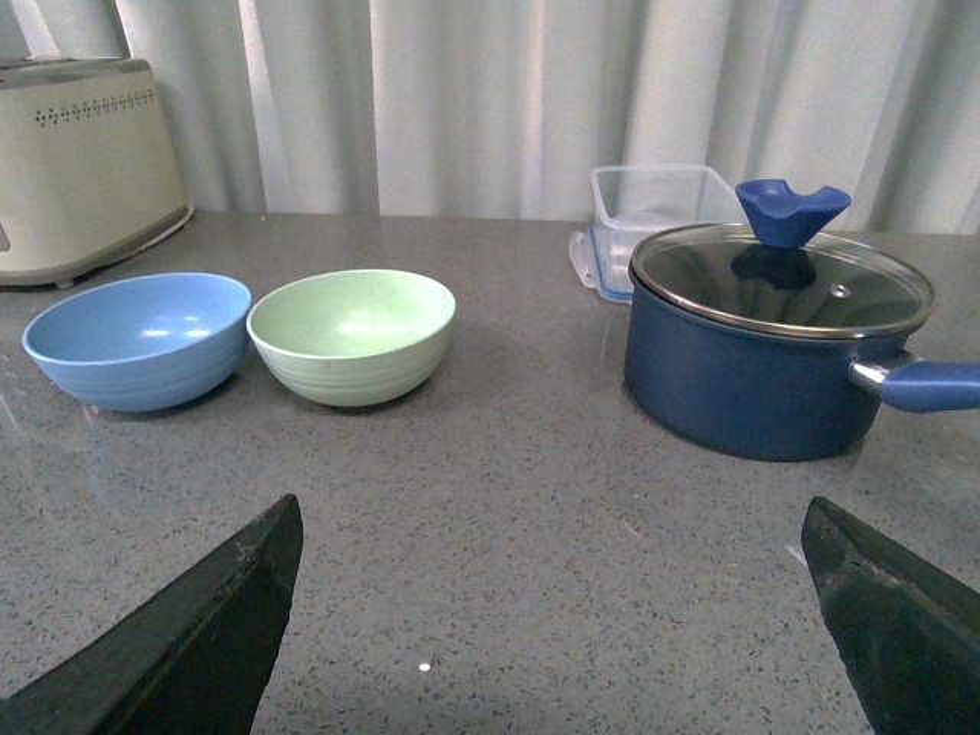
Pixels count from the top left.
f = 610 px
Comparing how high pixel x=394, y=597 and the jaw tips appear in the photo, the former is lower.
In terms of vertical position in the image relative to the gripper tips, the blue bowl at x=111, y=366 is further up.
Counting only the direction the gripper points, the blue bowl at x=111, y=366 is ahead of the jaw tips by 221mm.
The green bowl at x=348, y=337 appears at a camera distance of 455mm.
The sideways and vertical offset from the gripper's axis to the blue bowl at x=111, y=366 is 223mm to the left and 97mm down.
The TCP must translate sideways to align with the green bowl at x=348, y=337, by 115mm to the left.
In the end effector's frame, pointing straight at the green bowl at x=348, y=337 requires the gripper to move down.
